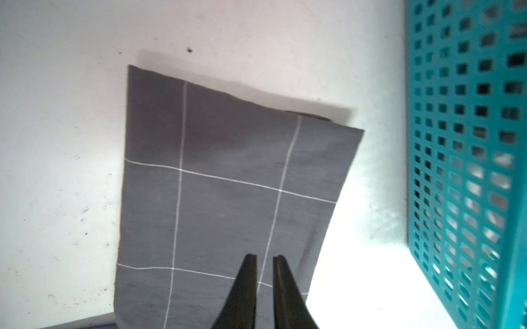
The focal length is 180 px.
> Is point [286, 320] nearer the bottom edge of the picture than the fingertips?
Yes.
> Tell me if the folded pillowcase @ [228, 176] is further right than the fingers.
No.
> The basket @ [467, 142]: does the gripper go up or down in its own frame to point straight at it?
Up.
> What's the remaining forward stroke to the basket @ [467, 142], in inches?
1.6 in.
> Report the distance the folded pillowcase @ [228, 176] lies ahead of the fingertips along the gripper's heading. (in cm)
7.6 cm.
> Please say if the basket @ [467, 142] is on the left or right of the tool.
Right.
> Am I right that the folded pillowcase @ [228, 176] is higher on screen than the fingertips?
Yes.
